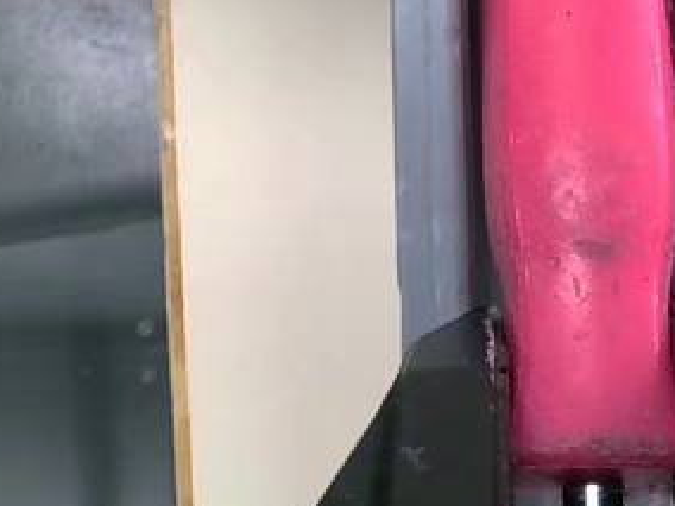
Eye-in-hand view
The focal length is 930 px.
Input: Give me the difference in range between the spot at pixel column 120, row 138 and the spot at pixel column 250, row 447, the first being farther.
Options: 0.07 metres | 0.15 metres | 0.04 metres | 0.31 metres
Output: 0.15 metres
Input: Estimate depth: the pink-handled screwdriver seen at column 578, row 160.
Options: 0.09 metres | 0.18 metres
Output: 0.09 metres
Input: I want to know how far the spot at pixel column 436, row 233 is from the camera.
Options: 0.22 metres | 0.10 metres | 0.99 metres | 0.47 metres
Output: 0.10 metres
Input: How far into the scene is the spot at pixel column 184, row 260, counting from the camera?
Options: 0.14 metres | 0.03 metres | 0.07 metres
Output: 0.14 metres
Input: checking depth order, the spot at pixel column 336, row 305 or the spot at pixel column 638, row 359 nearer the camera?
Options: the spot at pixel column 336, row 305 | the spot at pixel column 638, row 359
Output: the spot at pixel column 638, row 359
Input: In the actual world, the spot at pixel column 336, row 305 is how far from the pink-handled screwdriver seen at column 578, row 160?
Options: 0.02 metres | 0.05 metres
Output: 0.05 metres
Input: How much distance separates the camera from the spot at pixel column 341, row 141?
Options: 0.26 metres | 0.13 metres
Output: 0.13 metres
